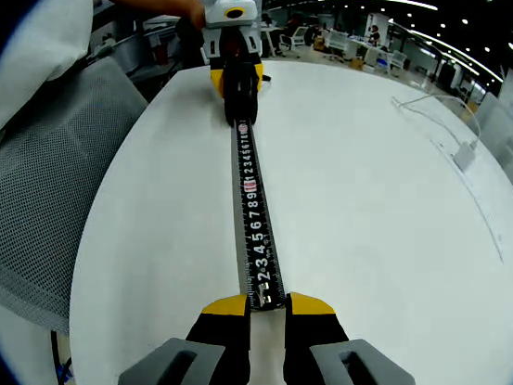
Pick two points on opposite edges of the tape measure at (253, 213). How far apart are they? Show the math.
Physical span ~ 2.5 cm
Opposite edges: (237, 217), (267, 211)
Apparent span = sqrt((267 - 237)**2 + (217 - 211)**2) = 31 px
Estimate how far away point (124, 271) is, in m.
0.126
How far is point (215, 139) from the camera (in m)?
0.235
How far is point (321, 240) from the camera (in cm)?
15.6
